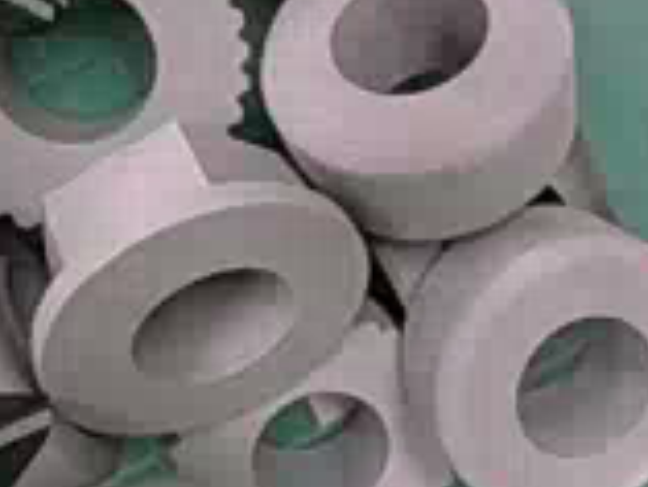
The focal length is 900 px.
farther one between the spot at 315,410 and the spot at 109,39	spot at 315,410
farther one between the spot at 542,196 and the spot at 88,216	spot at 542,196
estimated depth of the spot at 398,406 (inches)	12.7
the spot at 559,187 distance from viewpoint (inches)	12.3
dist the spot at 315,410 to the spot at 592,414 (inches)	4.8
